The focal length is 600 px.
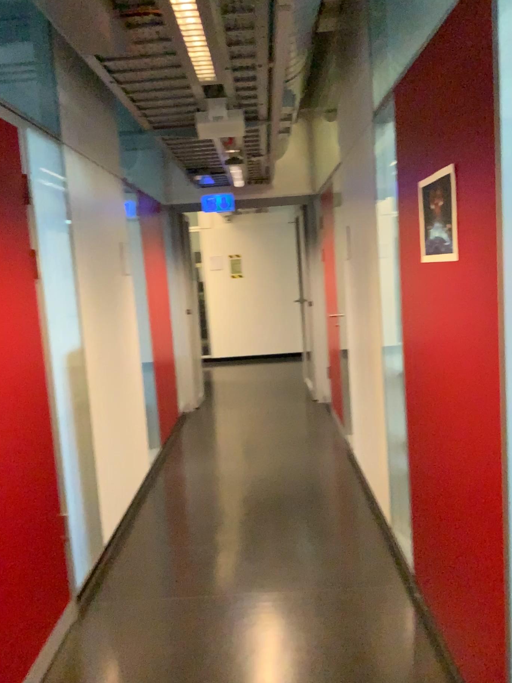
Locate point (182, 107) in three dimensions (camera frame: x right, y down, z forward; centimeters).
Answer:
(-36, -115, 293)

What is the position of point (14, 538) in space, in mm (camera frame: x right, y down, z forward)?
(-864, 705, 2147)

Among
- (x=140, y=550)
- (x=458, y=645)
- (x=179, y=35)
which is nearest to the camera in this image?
(x=458, y=645)

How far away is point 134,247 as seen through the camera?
481 centimetres

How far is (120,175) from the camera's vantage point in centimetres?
418

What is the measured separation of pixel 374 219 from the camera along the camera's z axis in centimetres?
294

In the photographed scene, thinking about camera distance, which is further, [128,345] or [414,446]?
[128,345]

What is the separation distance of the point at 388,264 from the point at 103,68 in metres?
1.54

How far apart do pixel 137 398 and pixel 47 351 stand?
1805 mm

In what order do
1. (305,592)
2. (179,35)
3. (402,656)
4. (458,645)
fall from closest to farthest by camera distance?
(458,645), (179,35), (402,656), (305,592)

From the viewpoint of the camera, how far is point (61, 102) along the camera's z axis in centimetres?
309

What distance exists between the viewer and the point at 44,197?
2.69 m

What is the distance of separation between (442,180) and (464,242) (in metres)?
0.25

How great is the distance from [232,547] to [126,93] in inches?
91.9

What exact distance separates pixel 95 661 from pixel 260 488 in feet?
5.98

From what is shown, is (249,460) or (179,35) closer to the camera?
(179,35)

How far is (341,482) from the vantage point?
13.2 ft

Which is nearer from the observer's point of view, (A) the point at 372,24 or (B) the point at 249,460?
(A) the point at 372,24

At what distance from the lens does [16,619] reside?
2142 millimetres

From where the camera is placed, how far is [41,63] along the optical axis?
293 cm

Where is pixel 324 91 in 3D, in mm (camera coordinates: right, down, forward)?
(410, -1493, 3556)

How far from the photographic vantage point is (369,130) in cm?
297

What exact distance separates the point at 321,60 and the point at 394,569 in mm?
2706
